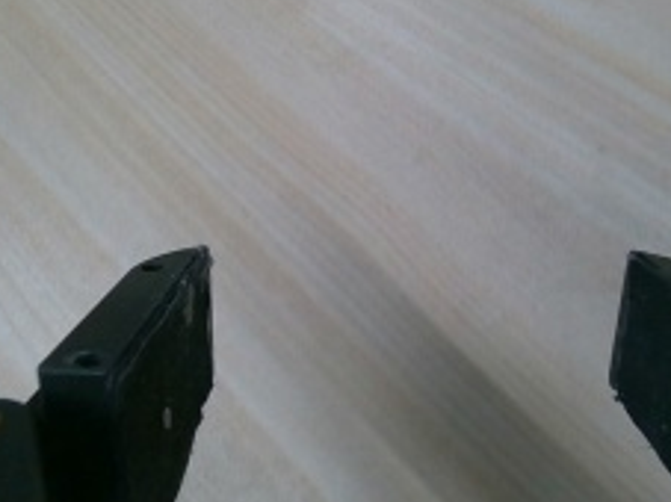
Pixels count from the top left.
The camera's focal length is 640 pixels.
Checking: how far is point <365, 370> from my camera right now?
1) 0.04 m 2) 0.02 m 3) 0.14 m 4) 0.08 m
3
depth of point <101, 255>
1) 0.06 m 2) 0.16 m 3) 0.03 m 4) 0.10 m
2
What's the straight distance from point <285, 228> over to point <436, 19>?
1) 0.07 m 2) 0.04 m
1
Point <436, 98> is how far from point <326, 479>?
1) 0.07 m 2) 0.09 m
2
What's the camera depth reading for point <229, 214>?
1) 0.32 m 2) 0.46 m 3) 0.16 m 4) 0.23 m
3
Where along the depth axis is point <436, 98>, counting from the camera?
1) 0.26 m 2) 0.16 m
2
